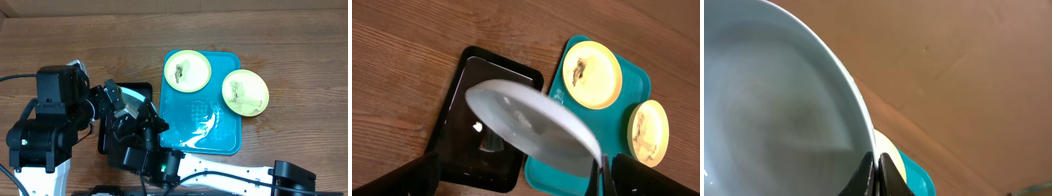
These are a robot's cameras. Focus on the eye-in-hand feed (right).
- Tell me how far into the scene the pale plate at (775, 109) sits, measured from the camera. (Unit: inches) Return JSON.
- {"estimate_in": 4.7}
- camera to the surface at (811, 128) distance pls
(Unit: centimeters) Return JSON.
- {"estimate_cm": 11.4}
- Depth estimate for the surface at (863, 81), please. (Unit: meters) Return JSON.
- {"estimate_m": 0.639}
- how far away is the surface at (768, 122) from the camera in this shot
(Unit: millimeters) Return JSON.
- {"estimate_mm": 123}
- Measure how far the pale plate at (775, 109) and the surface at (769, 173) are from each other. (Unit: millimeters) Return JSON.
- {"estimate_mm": 47}
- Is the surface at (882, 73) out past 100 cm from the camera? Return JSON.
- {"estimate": false}
